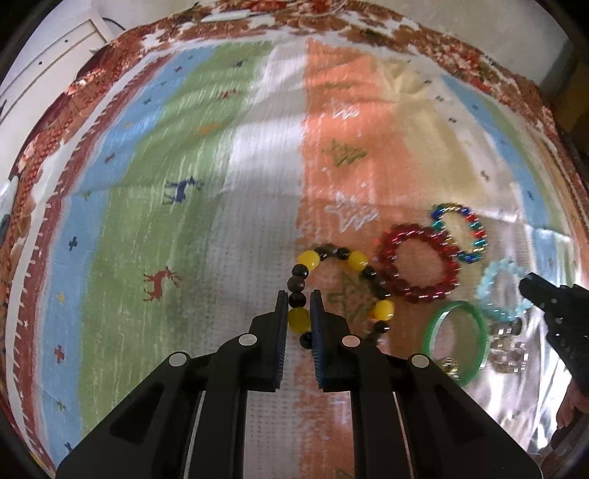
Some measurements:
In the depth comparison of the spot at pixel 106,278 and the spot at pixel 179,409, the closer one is the spot at pixel 179,409.
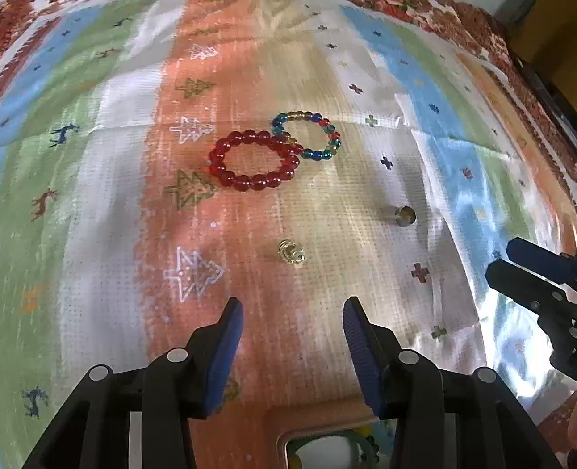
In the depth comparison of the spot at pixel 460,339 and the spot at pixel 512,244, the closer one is the spot at pixel 512,244.
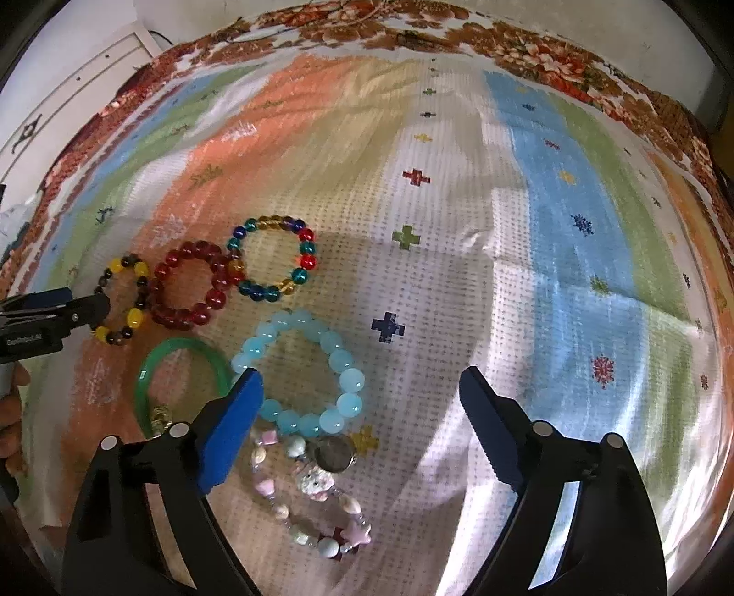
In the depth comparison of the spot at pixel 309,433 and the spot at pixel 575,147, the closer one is the spot at pixel 309,433.
